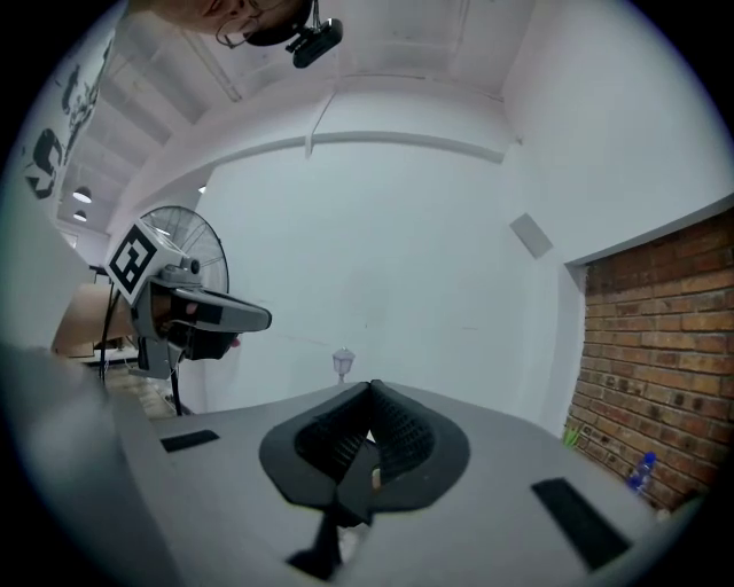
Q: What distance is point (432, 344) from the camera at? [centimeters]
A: 80.4
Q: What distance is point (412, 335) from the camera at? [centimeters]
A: 82.1
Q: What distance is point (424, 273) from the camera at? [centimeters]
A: 85.6
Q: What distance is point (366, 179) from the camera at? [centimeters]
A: 97.1
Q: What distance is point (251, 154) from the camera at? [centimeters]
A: 116.3
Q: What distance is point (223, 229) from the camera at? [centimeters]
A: 107.1
